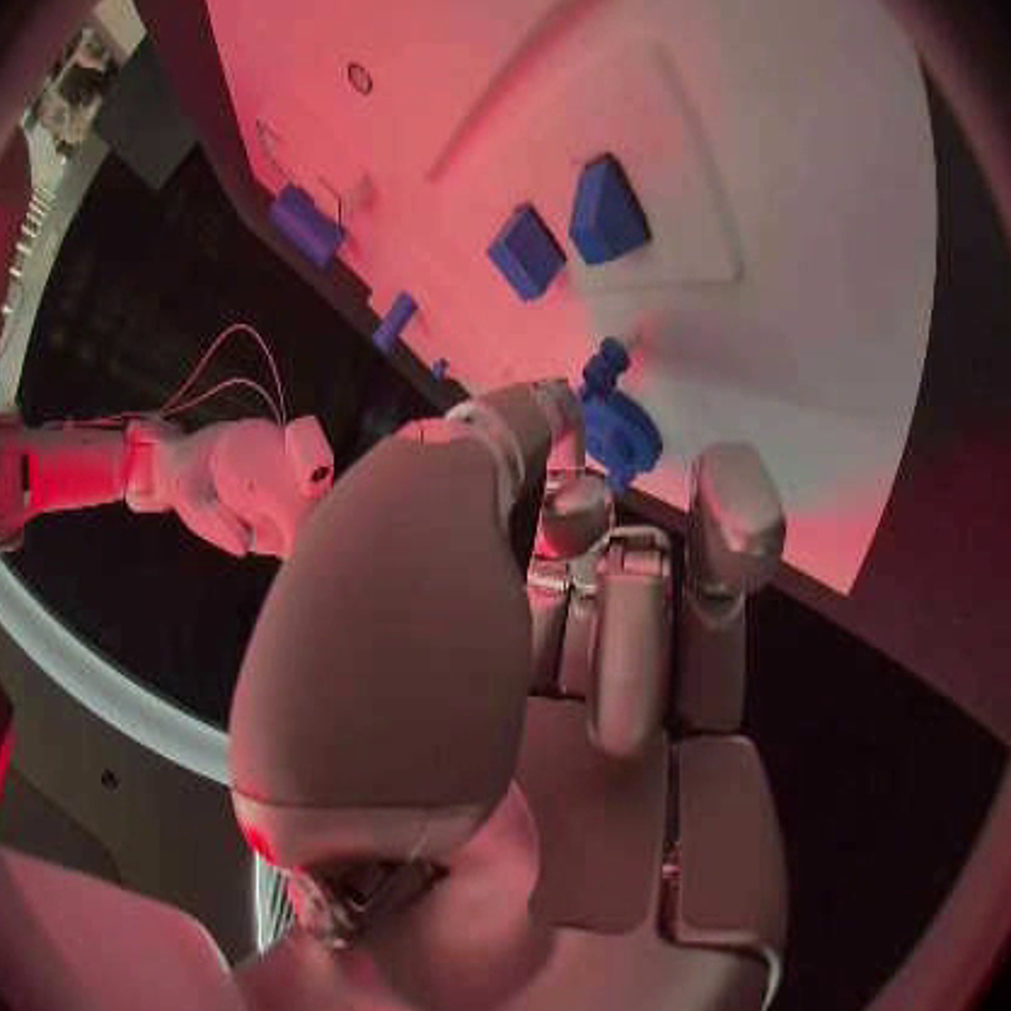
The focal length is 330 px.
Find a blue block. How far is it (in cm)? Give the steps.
Location: (523, 250)
Edge pixels: (505, 225), (551, 284)
Span in the image = √((551 - 505)² + (284 - 225)²) = 75 px
Physical span ≈ 2.2 cm
Distance = focal length × physical span / span in the image = 330 × 2.2 / 75 = 9.7 cm
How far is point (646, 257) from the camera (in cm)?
7.9
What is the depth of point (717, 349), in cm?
9.0
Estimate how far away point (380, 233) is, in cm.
18.2
